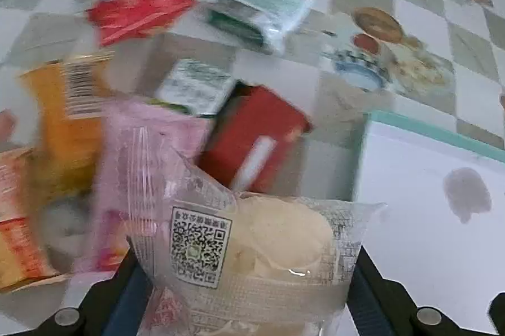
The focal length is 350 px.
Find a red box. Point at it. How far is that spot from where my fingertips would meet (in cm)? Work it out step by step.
Where the fingertips would meet: pixel (243, 249), depth ≈ 13.1 cm
Red box: pixel (246, 150), depth ≈ 21.1 cm
Ahead = object depth − fingertip depth = 21.1 − 13.1 = 8.0 cm
Right of the fingertips ≈ 0.2 cm
Down from the fingertips ≈ -4.0 cm
Distance = √(ahead² + right² + down²) = √(8.0² + 0.2² + (-4.0)²) = 8.9 cm
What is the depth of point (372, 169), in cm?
23.8
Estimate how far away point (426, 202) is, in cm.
23.6
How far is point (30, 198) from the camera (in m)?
0.193
